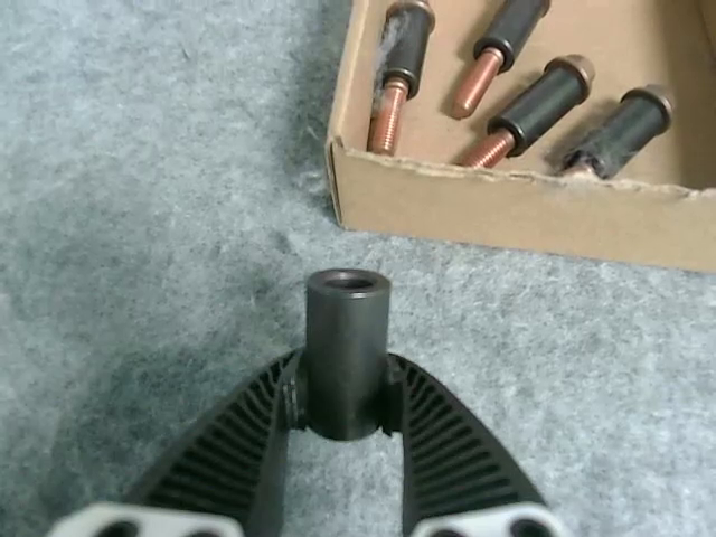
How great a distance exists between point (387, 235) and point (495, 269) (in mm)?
40

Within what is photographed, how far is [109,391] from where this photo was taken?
0.516 ft

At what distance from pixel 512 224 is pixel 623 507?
0.09 m

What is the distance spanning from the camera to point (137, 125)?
202 mm

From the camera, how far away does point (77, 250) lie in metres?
0.18

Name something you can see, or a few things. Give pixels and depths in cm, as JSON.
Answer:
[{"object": "upright black sleeve", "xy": [347, 347], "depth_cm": 10.5}, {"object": "box", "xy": [503, 207], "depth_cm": 15.2}]

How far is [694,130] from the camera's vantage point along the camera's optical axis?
19.9cm

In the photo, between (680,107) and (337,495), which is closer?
(337,495)

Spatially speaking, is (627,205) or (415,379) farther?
(627,205)

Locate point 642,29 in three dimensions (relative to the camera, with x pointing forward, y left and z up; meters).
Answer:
(0.223, -0.120, 0.106)

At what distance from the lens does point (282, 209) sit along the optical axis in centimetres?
18.6

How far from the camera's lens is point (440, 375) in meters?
0.16

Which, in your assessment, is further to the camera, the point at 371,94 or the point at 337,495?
the point at 371,94

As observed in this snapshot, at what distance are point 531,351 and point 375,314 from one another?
79 mm

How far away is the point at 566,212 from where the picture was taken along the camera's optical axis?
0.15m

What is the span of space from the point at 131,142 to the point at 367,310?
145 millimetres

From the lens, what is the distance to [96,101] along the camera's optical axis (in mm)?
207

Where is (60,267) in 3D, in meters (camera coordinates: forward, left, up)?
(0.175, 0.107, 0.000)
